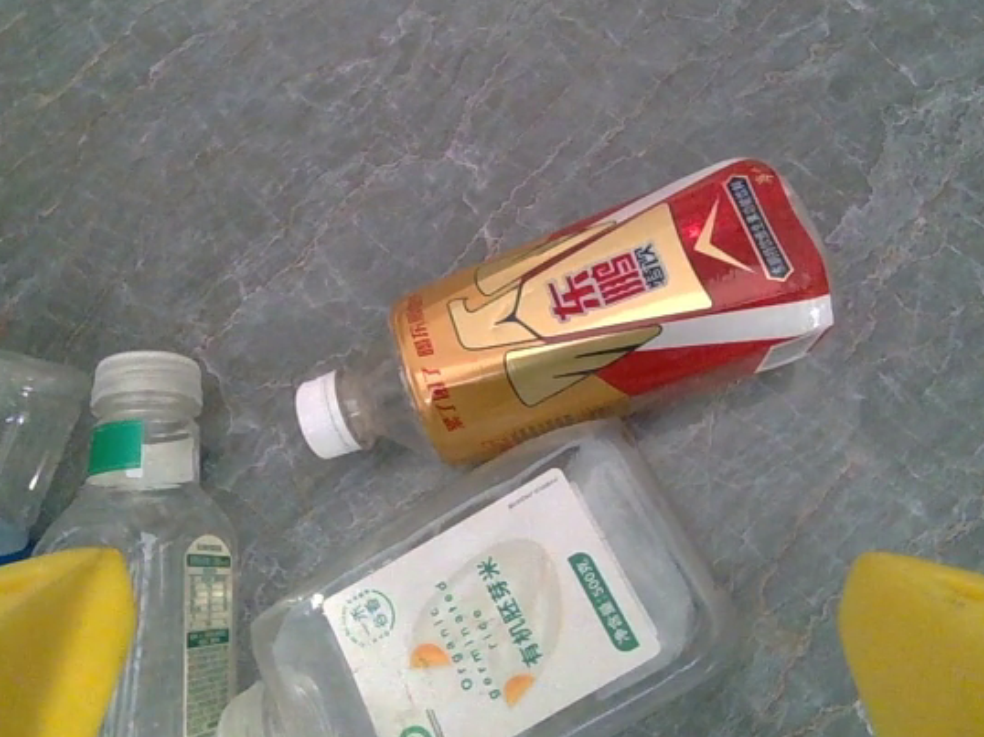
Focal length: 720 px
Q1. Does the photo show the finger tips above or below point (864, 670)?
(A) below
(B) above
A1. (B)

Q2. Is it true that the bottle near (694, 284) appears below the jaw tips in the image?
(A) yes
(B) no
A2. (B)

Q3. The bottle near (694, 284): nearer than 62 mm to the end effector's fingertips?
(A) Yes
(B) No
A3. (B)

